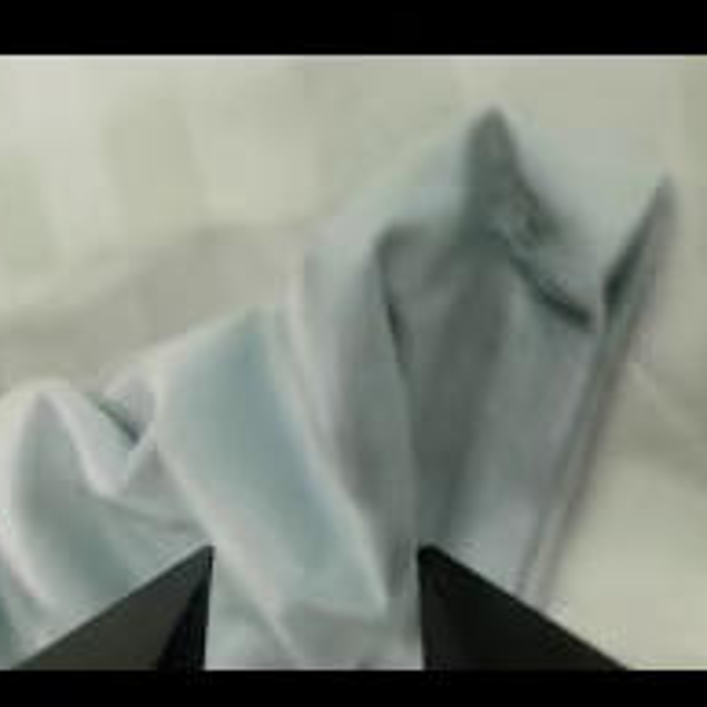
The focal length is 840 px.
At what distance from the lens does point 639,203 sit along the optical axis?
0.144m

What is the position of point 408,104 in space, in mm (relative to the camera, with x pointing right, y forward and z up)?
(11, 169, 49)

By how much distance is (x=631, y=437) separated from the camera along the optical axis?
0.510ft

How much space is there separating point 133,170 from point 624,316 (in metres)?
0.143

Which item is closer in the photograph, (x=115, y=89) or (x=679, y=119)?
(x=679, y=119)

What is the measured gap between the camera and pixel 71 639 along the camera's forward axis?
0.136 meters

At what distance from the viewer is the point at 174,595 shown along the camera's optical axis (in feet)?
0.521

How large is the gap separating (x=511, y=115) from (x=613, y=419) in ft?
0.191

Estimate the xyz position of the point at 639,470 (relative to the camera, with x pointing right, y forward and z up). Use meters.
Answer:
(0.052, 0.156, -0.022)

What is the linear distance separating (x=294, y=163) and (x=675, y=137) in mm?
85

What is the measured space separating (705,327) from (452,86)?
2.49 inches

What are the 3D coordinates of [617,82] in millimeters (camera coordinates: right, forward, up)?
(42, 142, 44)

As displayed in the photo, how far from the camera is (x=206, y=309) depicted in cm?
22.6

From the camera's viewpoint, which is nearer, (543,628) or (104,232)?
(543,628)

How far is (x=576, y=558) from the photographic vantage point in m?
0.170

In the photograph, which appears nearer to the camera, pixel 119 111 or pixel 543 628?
pixel 543 628

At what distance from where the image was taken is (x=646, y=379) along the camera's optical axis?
15.1cm

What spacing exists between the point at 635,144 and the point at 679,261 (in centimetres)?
2.0

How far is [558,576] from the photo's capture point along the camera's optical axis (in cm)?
17.5

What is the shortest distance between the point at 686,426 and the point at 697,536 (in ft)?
0.068

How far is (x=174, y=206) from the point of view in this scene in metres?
0.225
